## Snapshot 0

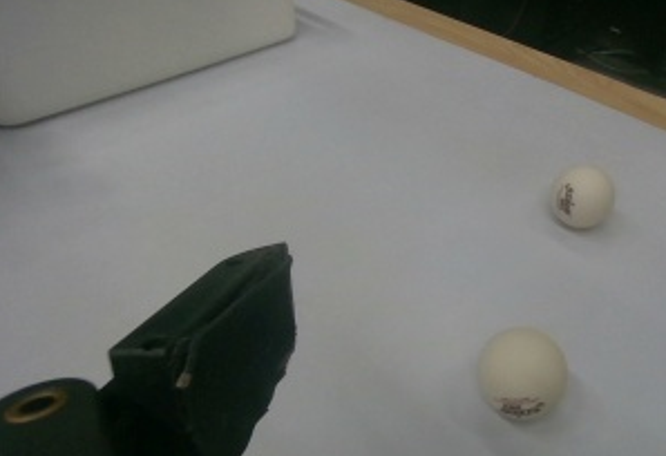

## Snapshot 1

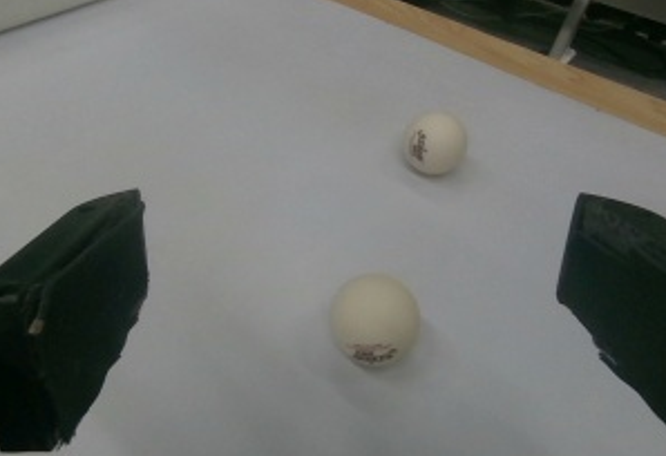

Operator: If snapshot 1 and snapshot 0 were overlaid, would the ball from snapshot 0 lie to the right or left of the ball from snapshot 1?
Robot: right
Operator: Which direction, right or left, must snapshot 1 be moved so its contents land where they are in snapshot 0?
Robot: right
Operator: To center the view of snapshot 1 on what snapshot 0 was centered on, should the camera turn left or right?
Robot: left
